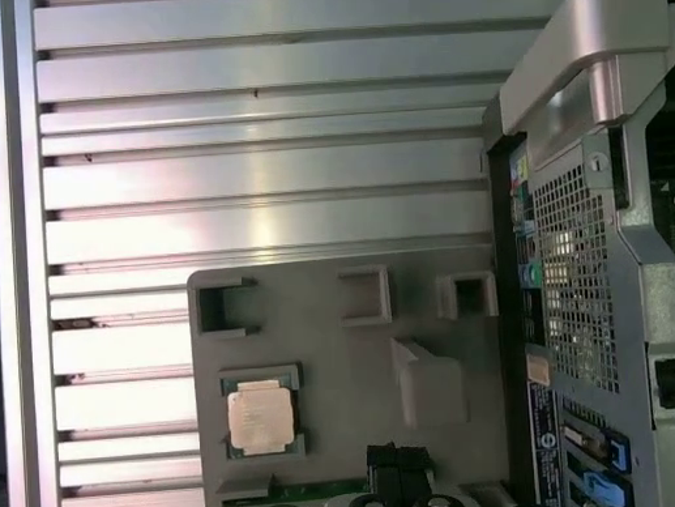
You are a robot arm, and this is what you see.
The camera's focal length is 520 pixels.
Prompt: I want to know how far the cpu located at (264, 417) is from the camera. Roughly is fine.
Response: Around 35cm

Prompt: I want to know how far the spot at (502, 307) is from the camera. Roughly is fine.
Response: Around 36cm

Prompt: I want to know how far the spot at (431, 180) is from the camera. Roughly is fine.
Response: Around 38cm

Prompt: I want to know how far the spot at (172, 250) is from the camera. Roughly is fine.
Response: Around 38cm

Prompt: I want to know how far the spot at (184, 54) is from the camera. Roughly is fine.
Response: Around 39cm

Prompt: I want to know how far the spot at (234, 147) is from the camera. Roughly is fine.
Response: Around 38cm

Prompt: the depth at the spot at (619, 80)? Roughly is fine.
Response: Around 21cm

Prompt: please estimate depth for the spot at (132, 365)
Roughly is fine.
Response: Around 38cm

